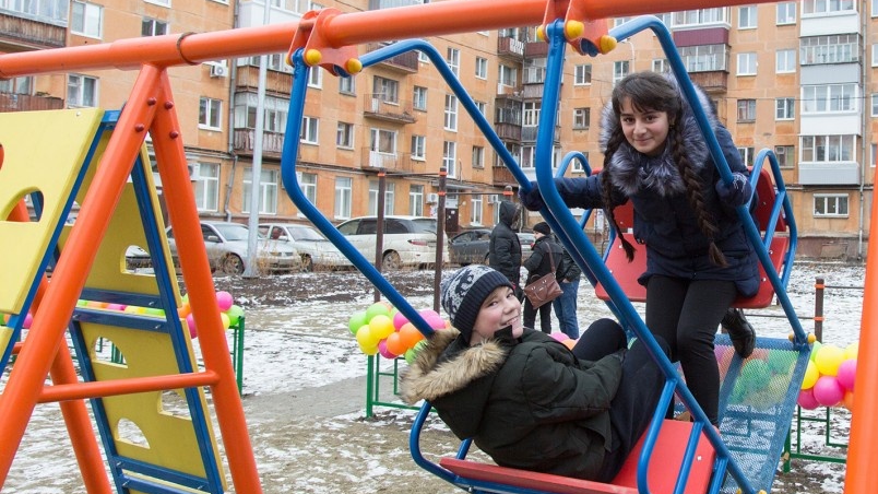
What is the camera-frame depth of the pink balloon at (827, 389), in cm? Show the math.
Edge pixels: (812, 391), (845, 391)
Actual size across the view ≈ 17.3 cm
Size in the image = 845 − 812 = 33 px
Focal length ≈ 890 px
Depth = focal length × actual size ÷ size in the image = 890 × 17.3 ÷ 33 = 466.6 cm
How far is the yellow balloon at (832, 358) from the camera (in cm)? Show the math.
Edge pixels: (829, 344), (829, 376)
Actual size across the view ≈ 17.2 cm
Size in the image = 376 − 344 = 32 px
Depth = focal length × actual size ÷ size in the image = 890 × 17.2 ÷ 32 = 478.4 cm
